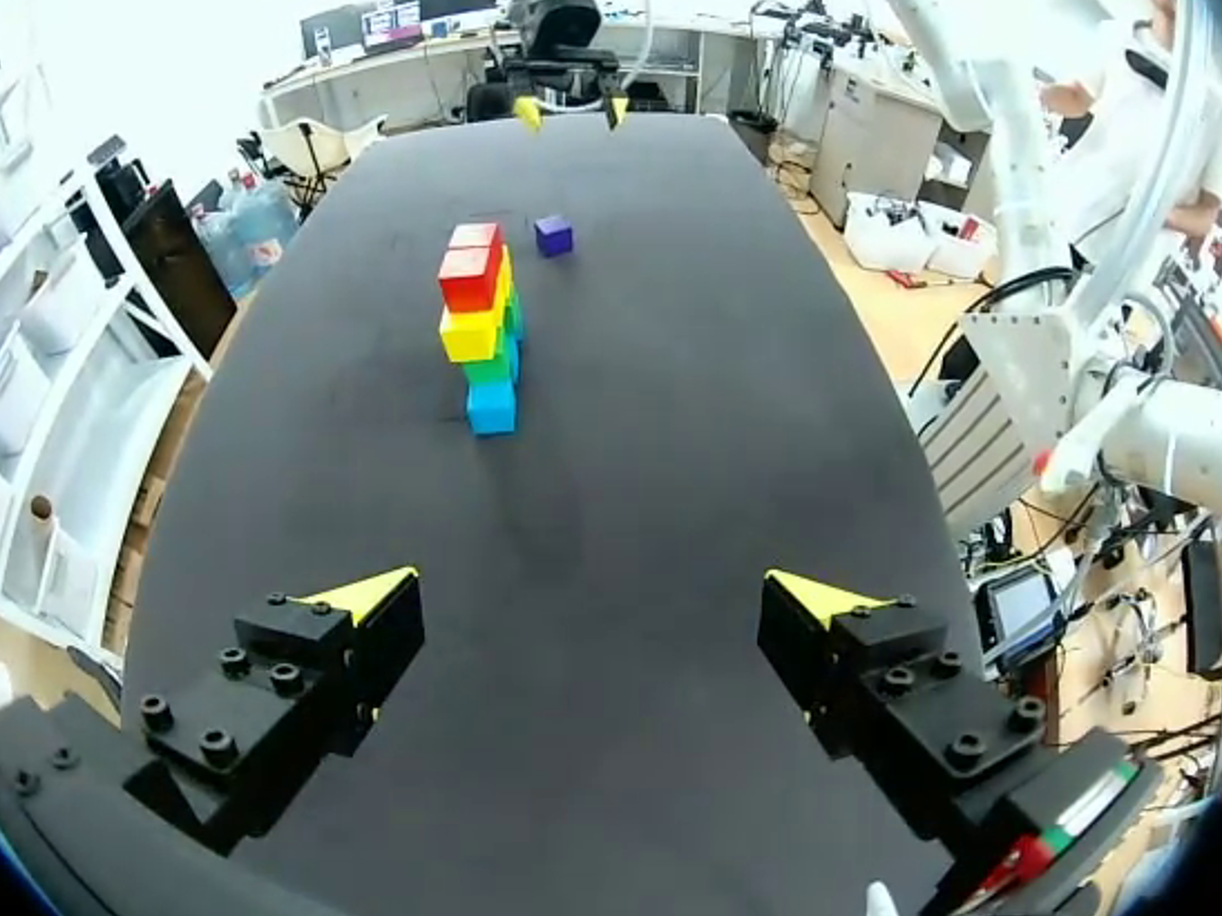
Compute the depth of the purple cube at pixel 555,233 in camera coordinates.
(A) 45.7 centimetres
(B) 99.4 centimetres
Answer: A
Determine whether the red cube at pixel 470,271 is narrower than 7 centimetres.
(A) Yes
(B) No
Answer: A
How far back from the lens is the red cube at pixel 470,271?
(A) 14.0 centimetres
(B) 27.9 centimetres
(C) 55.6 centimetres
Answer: B
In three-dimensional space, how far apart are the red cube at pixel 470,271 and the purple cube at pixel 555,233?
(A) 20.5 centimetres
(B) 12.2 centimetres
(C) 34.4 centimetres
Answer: A
